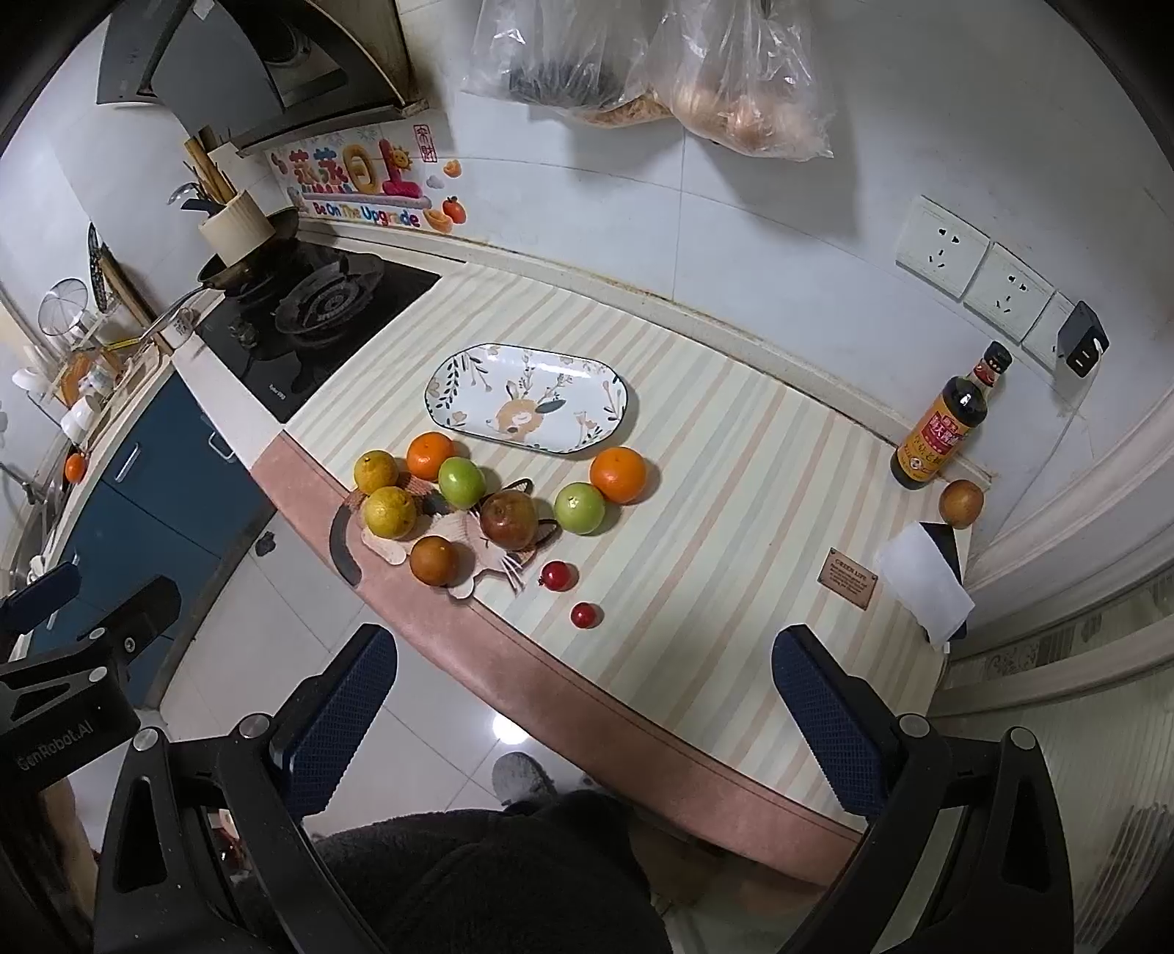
(1) Answer false or true: the reddish-brown apple would be the shorter one if set beside the empty oval patterned plate seen at (x=527, y=398). Return JSON.
Solution: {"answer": "true"}
(2) For someone behind the camera facing the same way, is the paper pack on their right-hand side? Return JSON.
Solution: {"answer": "yes"}
(3) Would cropping away the left half of the photo leave the brown fruit seen at (x=962, y=503) in it? Return JSON.
Solution: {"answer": "yes"}
(4) To put a marker next to the reddish-brown apple on the side nearest the brown fruit seen at (x=962, y=503), should it go on the right or left of the reddish-brown apple in the photo? Return JSON.
Solution: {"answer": "right"}
(5) A bar sliding in from the right side of the image would reach which one last, the reddish-brown apple or the paper pack? Return JSON.
Solution: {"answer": "the reddish-brown apple"}
